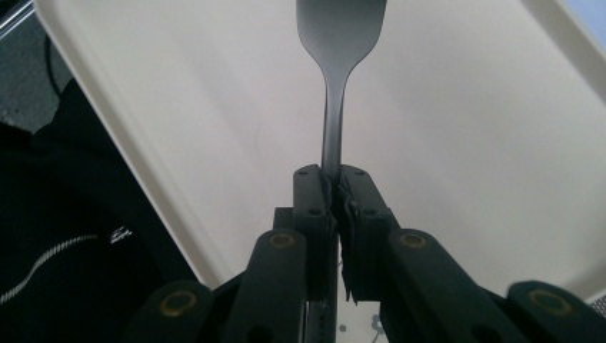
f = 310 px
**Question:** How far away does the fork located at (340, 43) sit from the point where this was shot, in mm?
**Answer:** Approximately 92 millimetres.

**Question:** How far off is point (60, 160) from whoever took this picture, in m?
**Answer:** The camera is 0.250 metres from point (60, 160).

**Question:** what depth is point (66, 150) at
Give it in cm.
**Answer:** That's 24.9 centimetres.

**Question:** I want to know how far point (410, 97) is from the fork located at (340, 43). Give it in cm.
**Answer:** They're about 11.6 centimetres apart.

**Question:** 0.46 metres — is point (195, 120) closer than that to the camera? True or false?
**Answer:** true

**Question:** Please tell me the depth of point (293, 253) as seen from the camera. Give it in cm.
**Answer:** 6.6 centimetres, roughly.

